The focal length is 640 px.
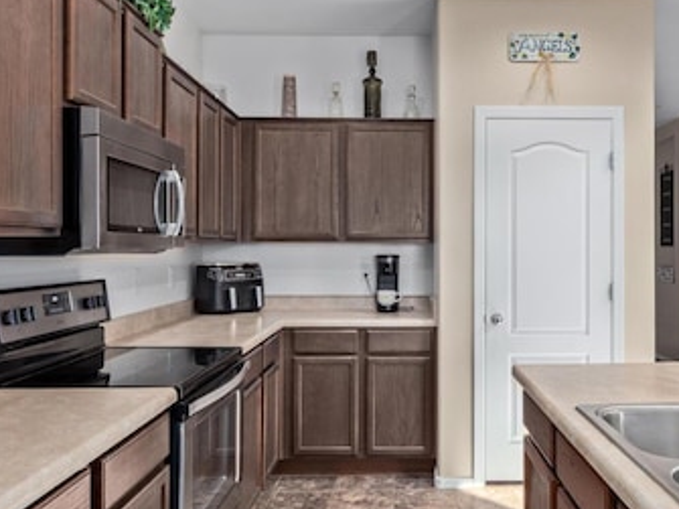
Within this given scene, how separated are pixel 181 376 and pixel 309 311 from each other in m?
2.00

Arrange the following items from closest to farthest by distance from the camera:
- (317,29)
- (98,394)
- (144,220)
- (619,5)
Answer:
1. (98,394)
2. (144,220)
3. (619,5)
4. (317,29)

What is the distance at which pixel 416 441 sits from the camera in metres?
3.66

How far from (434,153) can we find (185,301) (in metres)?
1.73

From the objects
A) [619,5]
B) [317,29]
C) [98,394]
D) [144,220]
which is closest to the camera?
[98,394]

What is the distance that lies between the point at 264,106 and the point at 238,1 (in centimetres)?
77

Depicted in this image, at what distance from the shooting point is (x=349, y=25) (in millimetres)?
4052

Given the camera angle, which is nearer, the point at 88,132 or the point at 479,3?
the point at 88,132

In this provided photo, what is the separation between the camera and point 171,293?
372 centimetres

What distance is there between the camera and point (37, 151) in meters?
1.81

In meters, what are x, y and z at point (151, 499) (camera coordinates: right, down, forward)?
(-0.50, 0.66, 1.82)

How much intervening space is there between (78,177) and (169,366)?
73cm

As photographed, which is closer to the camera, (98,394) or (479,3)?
(98,394)

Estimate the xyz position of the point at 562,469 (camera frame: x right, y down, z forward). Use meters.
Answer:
(0.59, 0.57, 1.63)

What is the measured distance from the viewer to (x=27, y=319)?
7.16ft

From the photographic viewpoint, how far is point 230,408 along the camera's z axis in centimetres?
252

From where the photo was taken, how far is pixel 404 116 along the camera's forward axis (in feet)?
13.5

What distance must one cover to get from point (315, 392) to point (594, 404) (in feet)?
7.45

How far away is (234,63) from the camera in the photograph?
438 centimetres

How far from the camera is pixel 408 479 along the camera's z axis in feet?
12.0

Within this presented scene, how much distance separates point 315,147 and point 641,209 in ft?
6.48

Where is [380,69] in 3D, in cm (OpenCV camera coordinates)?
(28, -123, 424)
